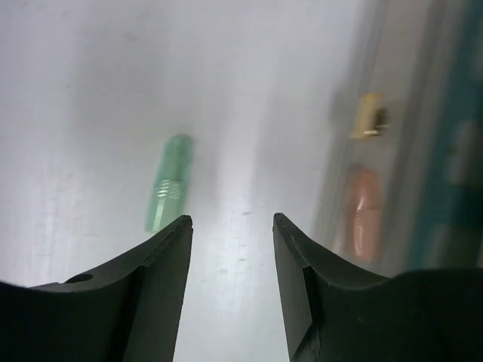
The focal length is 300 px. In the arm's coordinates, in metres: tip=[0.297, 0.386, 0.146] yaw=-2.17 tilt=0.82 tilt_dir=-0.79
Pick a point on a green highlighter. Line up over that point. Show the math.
Green highlighter: pixel (168, 196)
Where the gripper would land: (211, 196)
Gap right in the image ~ -0.037 m
Gap up in the image ~ 0.000 m
Image right, in the arm's axes = (cos(yaw), sin(yaw)) = (cos(-2.17), sin(-2.17)) = (-0.564, -0.826)
Image up, in the arm's axes = (-sin(yaw), cos(yaw)) = (0.826, -0.564)
Move = gap right * image right + gap up * image up = -0.037 * (-0.564, -0.826) + 0.000 * (0.826, -0.564) = (0.021, 0.031) m
Target = tip + move = (0.297, 0.386) + (0.021, 0.031) = (0.318, 0.417) m
Distance to move = sqrt(0.021**2 + 0.031**2) = 0.037 m
Lined up before moving (within 0.02 m)? 0.037 >= 0.02, so no
